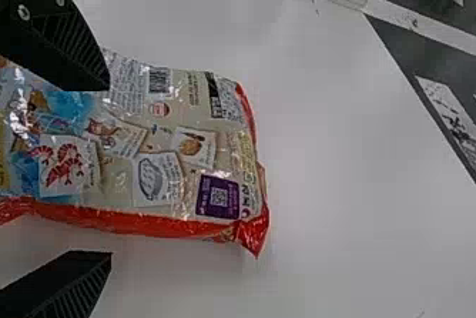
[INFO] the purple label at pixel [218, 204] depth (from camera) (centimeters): 20
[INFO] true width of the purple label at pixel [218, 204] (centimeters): 3
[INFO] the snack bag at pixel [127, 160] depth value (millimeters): 187
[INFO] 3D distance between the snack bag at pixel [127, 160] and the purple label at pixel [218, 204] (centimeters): 6
